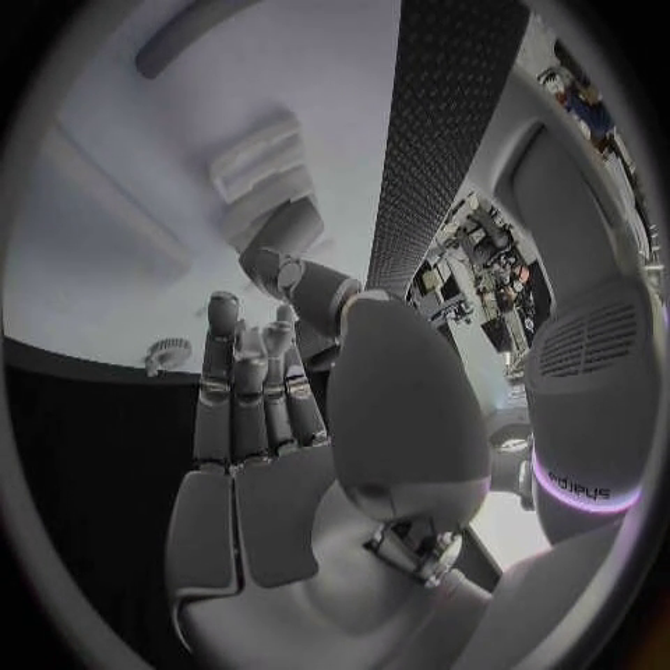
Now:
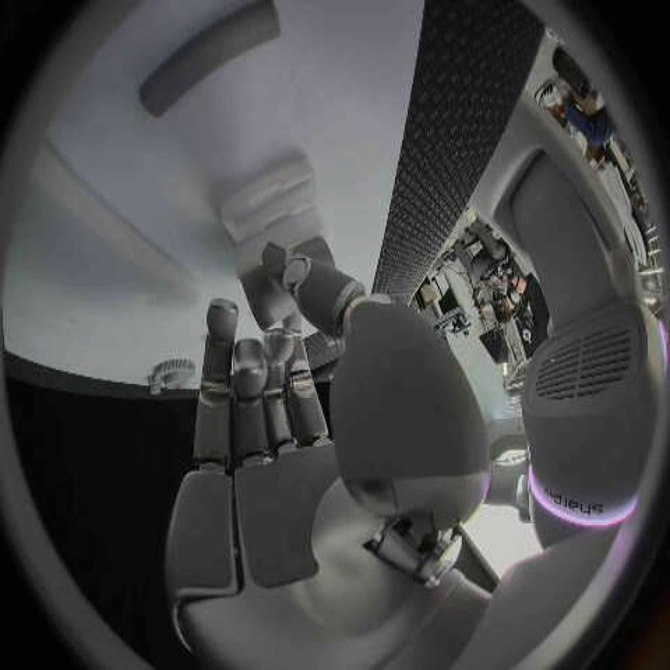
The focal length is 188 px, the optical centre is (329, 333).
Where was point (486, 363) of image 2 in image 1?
[488, 352]
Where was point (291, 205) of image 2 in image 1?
[283, 172]
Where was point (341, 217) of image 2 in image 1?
[335, 185]
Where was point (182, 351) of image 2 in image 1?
[178, 330]
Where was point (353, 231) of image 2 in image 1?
[348, 200]
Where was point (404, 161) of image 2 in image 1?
[397, 129]
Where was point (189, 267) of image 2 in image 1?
[183, 237]
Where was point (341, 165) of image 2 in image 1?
[332, 130]
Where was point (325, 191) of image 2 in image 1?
[318, 158]
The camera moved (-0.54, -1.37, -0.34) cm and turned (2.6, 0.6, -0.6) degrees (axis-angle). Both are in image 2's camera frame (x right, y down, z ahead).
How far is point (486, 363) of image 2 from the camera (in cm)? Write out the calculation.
Match in image 1: (488, 352)
Lens distortion: too large to triangulate
Depth ≈ 292.9 cm
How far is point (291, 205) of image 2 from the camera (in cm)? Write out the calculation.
Match in image 1: (283, 172)
Lens distortion: too large to triangulate
Depth ≈ 11.2 cm
